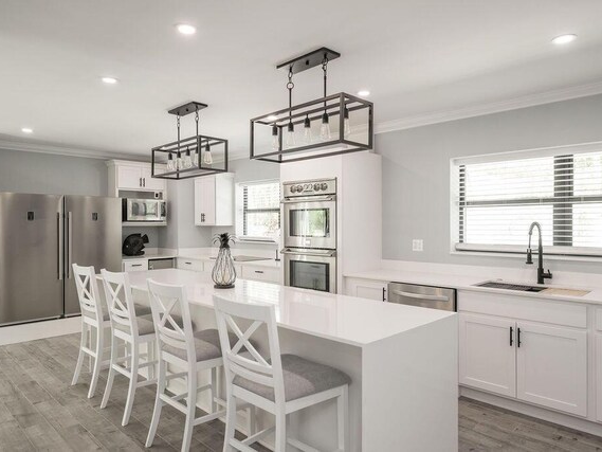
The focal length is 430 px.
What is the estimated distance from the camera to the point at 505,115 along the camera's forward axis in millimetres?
3659

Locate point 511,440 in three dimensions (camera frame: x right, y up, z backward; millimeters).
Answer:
(1345, -1371, -2700)

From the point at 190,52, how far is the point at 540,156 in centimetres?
284

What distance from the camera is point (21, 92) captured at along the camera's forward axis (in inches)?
137

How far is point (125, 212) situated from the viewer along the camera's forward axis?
20.4ft

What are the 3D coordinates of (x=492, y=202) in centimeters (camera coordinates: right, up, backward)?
(174, 21, -385)

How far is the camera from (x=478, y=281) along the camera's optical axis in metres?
3.58

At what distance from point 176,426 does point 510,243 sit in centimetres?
306

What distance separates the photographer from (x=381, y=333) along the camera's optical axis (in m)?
1.88

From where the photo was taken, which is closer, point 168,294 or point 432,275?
point 168,294

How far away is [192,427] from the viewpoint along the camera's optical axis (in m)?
2.43

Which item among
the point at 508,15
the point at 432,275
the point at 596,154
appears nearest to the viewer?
the point at 508,15

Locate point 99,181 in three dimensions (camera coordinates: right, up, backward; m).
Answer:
(-2.95, 0.65, -6.42)

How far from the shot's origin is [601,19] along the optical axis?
2152 mm

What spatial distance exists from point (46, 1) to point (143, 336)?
6.92 ft

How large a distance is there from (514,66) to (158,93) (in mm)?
2655

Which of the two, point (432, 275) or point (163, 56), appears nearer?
point (163, 56)

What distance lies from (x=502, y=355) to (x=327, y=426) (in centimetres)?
161

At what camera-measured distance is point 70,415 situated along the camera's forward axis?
10.3 feet

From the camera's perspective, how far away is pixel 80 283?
12.0ft

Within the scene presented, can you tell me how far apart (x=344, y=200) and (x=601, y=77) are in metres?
2.22

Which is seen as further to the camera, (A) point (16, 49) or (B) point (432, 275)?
(B) point (432, 275)

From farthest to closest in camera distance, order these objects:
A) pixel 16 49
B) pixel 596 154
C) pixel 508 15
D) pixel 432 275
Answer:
pixel 432 275, pixel 596 154, pixel 16 49, pixel 508 15
